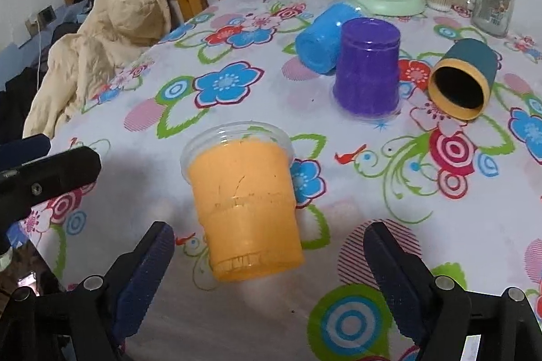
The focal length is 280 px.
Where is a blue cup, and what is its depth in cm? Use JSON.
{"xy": [322, 39], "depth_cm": 27.1}
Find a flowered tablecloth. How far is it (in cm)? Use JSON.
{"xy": [474, 226], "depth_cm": 16.2}
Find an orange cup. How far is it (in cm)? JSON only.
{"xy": [243, 204], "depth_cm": 14.5}
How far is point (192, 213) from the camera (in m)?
0.212
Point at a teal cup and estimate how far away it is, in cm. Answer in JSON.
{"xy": [465, 82], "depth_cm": 25.0}
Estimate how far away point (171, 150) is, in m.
0.263
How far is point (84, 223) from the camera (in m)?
0.216
